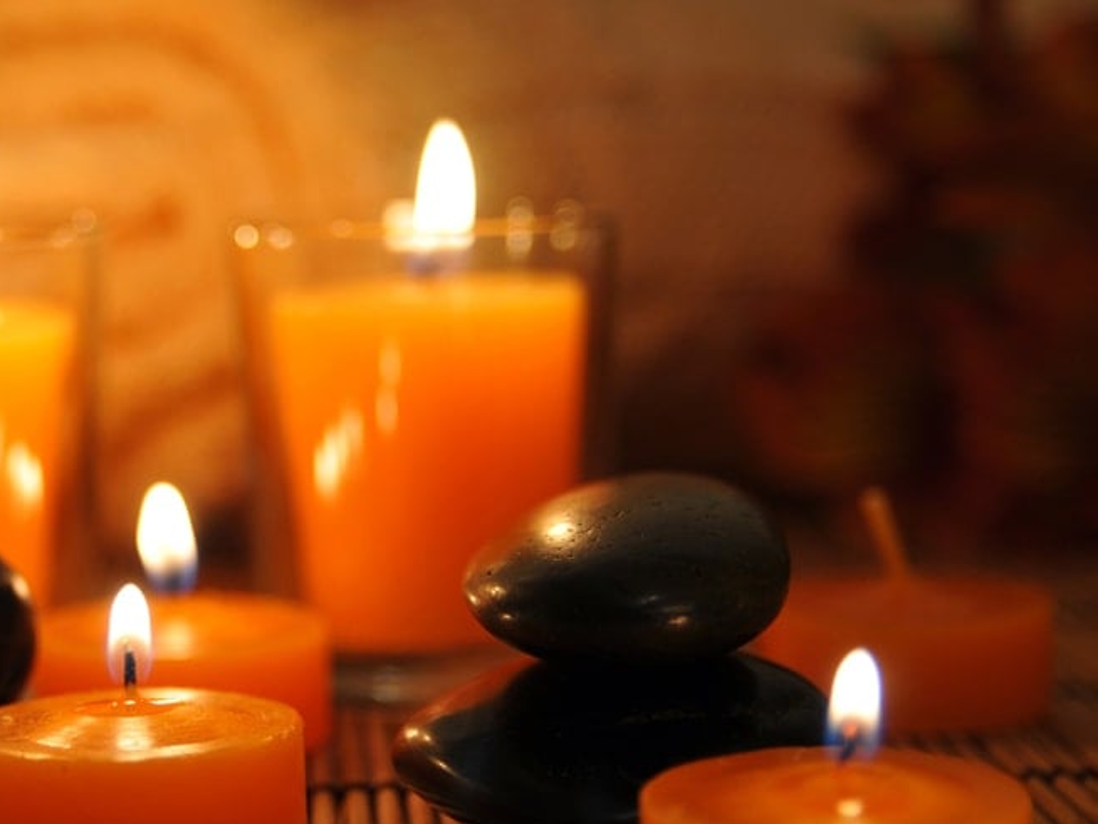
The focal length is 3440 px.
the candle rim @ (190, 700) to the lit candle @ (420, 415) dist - 81 millimeters
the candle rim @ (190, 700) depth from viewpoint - 389 millimeters
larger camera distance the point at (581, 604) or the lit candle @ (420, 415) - the lit candle @ (420, 415)
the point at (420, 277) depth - 457 millimeters
